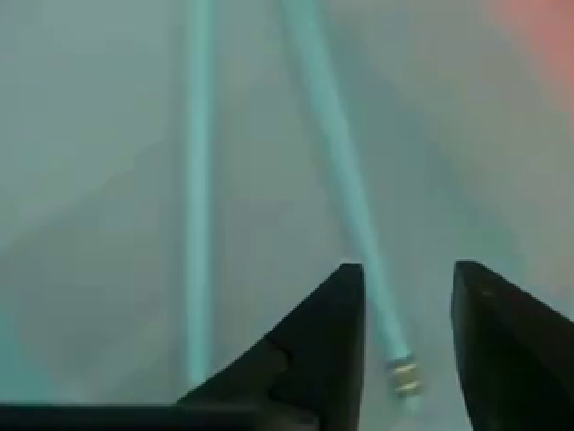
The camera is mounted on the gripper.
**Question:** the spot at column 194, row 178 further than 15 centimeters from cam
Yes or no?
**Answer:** Yes

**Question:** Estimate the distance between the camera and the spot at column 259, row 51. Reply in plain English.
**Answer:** I'd estimate 23.3 centimeters.

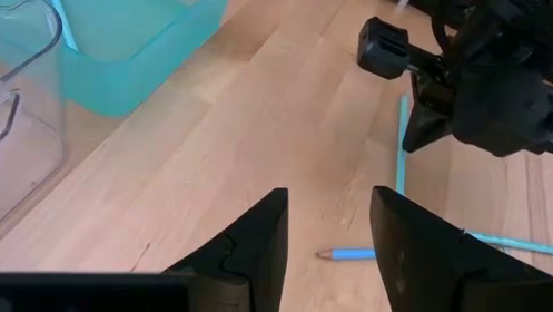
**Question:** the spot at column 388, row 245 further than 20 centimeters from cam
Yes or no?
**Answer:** No

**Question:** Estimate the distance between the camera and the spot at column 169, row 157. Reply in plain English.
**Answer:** I'd estimate 28.5 centimeters.

